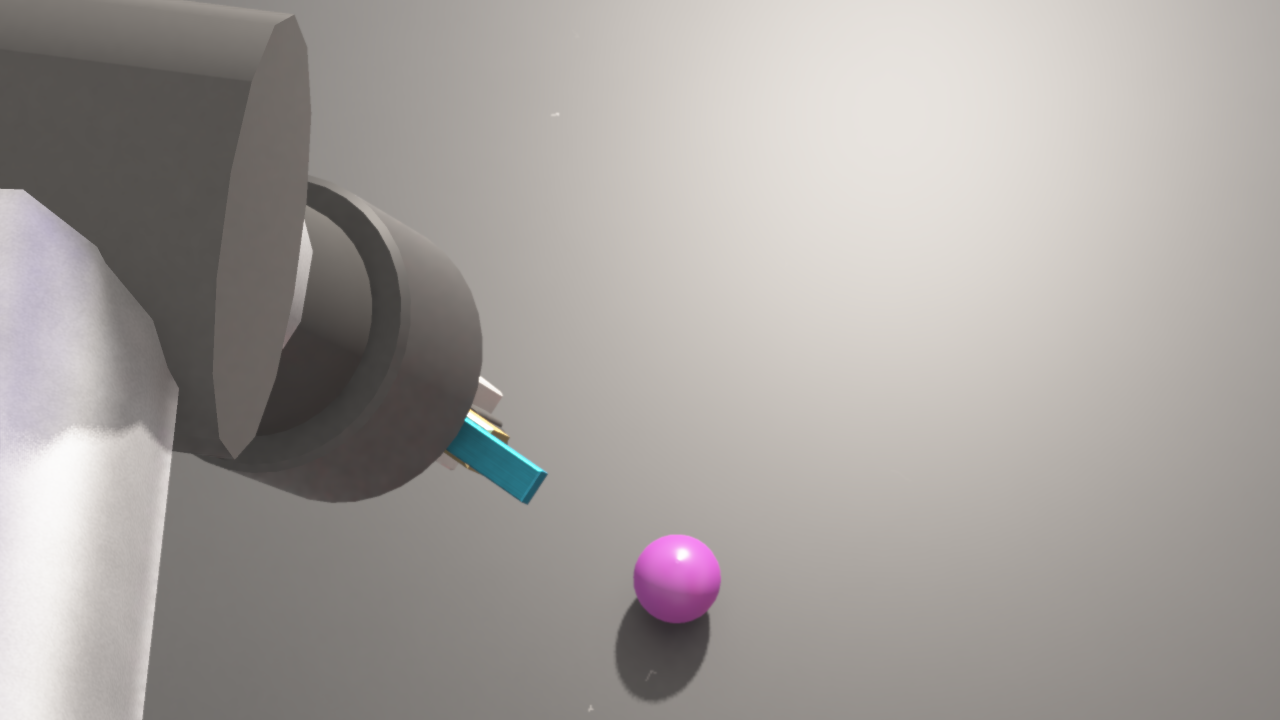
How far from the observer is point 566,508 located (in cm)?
110.3

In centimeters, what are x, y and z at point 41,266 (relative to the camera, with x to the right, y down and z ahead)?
(-12.3, -1.9, 68.5)

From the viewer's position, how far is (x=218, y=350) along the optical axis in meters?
0.706

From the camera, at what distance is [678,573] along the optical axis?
106.2 centimetres

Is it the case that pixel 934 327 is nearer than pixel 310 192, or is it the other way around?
pixel 310 192

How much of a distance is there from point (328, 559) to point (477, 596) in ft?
0.167

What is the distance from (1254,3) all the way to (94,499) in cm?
64.7

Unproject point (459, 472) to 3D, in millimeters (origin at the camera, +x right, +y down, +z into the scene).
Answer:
(-60, 37, 1109)

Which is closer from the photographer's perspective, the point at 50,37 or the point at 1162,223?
the point at 50,37

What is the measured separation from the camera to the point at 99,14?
719 mm

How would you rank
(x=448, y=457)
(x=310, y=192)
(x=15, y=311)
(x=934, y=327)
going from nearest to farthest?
(x=15, y=311) < (x=310, y=192) < (x=448, y=457) < (x=934, y=327)

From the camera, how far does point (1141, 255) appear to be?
1147 mm

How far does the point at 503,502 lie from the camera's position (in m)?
1.104

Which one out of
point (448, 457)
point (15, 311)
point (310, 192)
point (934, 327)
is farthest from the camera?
point (934, 327)

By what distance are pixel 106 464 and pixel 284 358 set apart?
152 millimetres

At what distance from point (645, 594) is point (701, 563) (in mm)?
21

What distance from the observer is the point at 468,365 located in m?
0.892

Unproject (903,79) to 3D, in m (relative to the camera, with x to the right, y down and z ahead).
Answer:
(0.093, -0.099, 1.179)

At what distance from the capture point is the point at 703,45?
1185 millimetres

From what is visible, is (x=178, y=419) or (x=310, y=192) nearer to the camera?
(x=178, y=419)

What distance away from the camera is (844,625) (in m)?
1.084

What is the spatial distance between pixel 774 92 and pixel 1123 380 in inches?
6.38

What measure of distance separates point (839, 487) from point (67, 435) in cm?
48.2
